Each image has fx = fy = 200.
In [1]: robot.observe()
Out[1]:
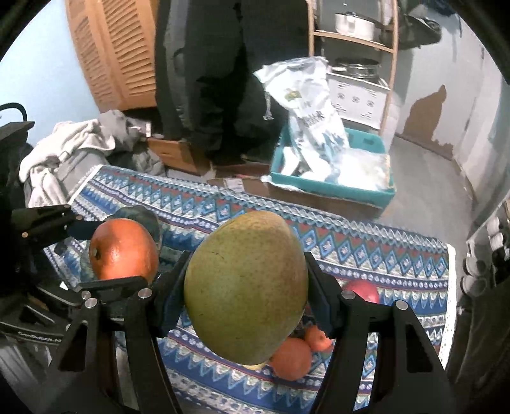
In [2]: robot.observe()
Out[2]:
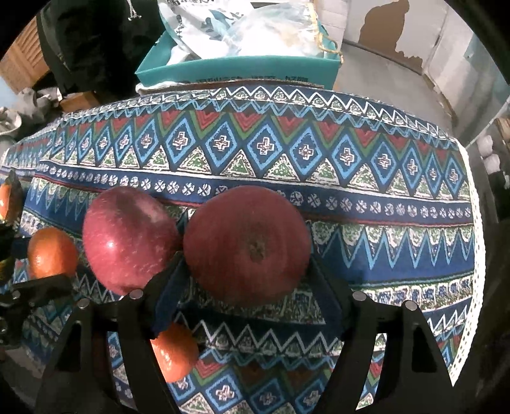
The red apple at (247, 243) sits 8 centimeters from the camera.
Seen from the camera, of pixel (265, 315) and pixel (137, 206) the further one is pixel (265, 315).
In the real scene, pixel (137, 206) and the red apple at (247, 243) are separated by 7 centimeters, point to point.
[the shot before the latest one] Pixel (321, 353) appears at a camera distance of 23 centimeters.
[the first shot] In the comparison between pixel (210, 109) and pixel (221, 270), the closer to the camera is pixel (221, 270).
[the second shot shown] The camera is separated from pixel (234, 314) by 13 centimeters.
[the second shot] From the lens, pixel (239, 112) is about 16 centimeters away.
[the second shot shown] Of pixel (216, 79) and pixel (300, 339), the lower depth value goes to pixel (300, 339).
